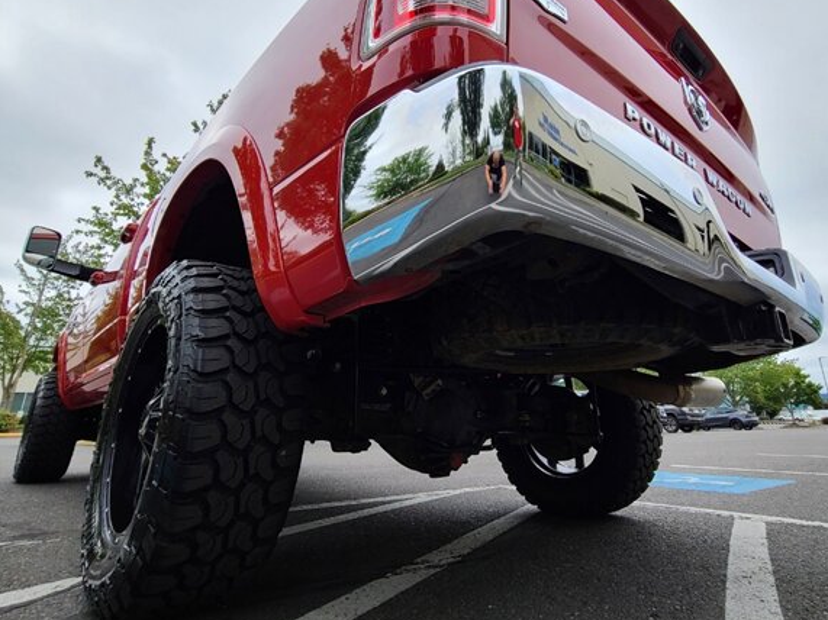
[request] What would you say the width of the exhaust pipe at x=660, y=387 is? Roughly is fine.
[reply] Maybe 8 centimeters.
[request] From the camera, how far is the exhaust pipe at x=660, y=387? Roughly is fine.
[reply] 232 centimeters, roughly.
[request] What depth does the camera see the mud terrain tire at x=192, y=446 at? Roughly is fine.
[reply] The mud terrain tire at x=192, y=446 sits about 147 centimeters away.
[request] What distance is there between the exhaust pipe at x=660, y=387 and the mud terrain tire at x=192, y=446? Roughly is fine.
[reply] They're about 159 centimeters apart.
